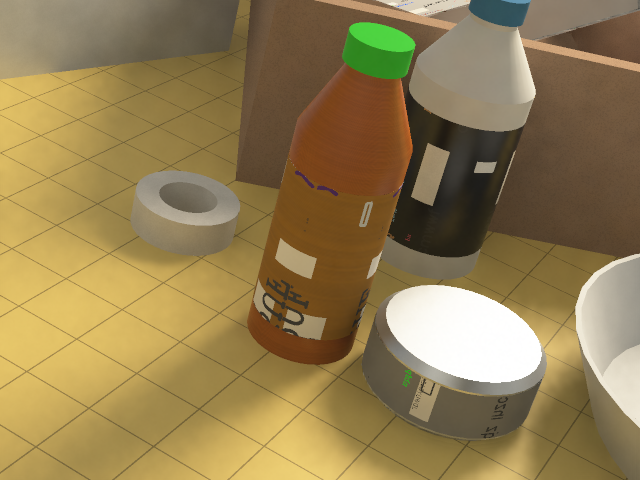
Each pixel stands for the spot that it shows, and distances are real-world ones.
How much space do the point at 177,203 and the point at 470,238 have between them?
0.538 feet

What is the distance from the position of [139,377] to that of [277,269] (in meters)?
0.08

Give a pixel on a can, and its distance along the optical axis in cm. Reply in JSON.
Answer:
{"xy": [453, 362], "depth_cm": 57.7}

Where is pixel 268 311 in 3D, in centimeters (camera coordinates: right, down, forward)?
(-2.5, 3.4, 60.4)

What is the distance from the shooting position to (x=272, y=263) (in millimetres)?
595

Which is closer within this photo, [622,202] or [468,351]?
[468,351]

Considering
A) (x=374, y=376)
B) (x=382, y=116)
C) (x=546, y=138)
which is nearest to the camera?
(x=382, y=116)

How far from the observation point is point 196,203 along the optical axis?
70.1cm

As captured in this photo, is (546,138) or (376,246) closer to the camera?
(376,246)

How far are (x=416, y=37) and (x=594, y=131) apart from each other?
0.12 metres

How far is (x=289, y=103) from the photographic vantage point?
724 mm

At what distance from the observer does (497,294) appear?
27.89 inches

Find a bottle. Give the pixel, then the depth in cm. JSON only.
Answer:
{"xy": [460, 140], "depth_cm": 66.2}

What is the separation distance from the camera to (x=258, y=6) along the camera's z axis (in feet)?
2.87

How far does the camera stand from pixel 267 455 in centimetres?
54.6

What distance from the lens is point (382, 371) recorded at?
1.927ft

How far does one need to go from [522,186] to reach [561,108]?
0.178 ft

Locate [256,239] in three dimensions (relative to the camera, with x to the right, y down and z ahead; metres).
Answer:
(-0.035, 0.000, 0.698)

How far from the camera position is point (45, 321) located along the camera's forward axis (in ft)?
1.94
